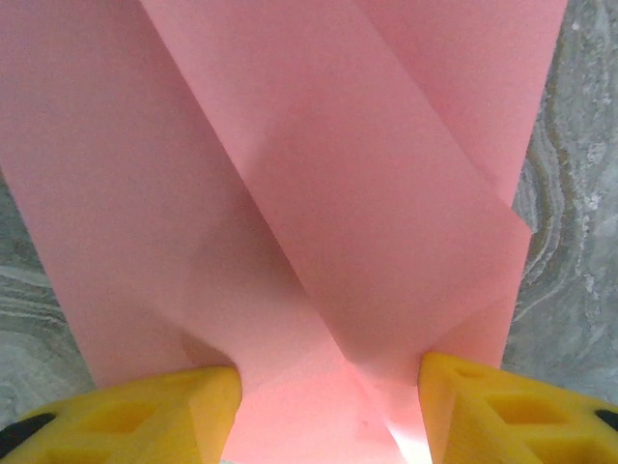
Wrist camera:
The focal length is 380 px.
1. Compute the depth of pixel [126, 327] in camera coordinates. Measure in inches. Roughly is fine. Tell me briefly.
Pixel [126, 327] sits 3 in from the camera.
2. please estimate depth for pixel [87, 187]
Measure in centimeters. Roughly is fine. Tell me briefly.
The z-distance from the camera to pixel [87, 187] is 6 cm.
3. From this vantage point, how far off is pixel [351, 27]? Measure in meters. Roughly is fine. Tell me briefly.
From the lens, pixel [351, 27] is about 0.06 m away.
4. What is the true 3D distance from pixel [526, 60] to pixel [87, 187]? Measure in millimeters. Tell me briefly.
The real-world distance between pixel [526, 60] and pixel [87, 187] is approximately 85 mm.
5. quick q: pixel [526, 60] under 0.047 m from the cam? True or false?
False
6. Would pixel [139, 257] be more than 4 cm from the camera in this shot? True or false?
True
